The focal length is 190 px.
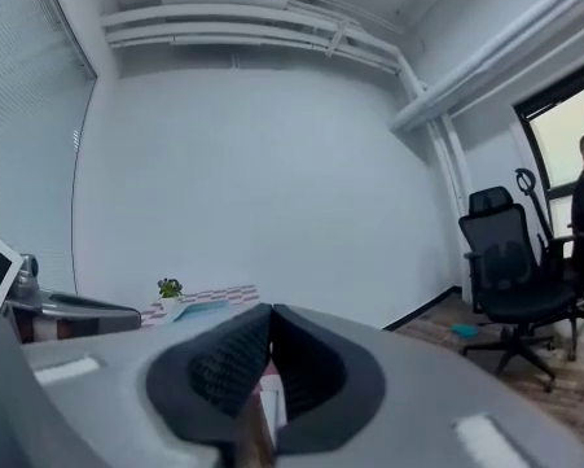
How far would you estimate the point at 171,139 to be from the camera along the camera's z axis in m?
1.146

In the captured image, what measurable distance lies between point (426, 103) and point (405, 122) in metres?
0.331

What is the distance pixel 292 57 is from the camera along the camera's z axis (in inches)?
59.72

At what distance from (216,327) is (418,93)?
2.227 meters

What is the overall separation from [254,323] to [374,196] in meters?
1.781

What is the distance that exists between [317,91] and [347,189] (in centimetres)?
99.7

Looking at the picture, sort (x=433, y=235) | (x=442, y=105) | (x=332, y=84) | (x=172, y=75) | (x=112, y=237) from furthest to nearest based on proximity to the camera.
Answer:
(x=433, y=235) → (x=332, y=84) → (x=442, y=105) → (x=172, y=75) → (x=112, y=237)

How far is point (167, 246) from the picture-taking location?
3.682 ft

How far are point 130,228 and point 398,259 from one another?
2147mm

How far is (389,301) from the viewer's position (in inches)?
65.15

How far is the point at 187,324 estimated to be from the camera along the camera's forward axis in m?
0.078

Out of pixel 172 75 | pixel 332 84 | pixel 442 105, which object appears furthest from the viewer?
pixel 332 84

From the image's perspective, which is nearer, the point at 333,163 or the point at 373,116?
the point at 333,163

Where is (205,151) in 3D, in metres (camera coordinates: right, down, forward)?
(-0.612, -0.581, 1.223)

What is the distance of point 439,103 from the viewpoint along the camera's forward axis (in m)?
1.313

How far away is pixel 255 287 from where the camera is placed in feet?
3.821

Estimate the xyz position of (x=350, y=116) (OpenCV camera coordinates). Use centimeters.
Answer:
(58.4, -111.6, 166.0)

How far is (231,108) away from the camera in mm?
1298

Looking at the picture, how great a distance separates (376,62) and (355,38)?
0.431m

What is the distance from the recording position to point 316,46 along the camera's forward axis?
4.261 feet

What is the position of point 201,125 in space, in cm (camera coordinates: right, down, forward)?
(-66.7, -80.1, 122.0)

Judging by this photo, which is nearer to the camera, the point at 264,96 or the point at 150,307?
the point at 150,307
